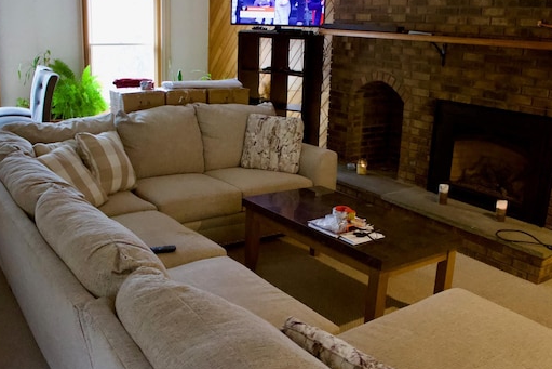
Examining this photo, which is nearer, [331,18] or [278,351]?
[278,351]

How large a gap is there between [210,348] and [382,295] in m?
1.61

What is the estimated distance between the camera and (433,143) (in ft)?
15.2

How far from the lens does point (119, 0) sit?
6656 mm

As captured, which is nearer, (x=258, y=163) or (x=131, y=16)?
(x=258, y=163)

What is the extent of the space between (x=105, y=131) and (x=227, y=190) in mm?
874

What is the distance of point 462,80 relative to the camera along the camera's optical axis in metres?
4.35

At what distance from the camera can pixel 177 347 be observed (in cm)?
129

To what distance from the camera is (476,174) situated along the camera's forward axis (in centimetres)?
452

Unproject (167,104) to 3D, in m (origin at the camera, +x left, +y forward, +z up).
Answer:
(0.81, 4.48, 0.60)

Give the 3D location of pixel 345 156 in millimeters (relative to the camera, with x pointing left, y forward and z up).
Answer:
(-641, 5492, 259)

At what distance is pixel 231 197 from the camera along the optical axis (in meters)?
3.74

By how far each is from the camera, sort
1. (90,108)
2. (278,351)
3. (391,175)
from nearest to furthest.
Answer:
(278,351) < (391,175) < (90,108)

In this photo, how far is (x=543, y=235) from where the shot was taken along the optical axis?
12.5ft

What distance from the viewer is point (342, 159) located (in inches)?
217

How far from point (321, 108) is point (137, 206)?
9.30ft

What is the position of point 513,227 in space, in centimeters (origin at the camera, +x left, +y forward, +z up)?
(-157, 391, -29)

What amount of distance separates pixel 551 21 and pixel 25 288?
341cm

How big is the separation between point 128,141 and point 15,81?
299 centimetres

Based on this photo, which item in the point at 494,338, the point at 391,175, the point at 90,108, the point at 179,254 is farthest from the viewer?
the point at 90,108

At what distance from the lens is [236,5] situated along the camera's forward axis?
18.7ft

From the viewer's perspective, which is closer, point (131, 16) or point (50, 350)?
point (50, 350)

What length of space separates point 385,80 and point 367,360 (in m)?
3.88
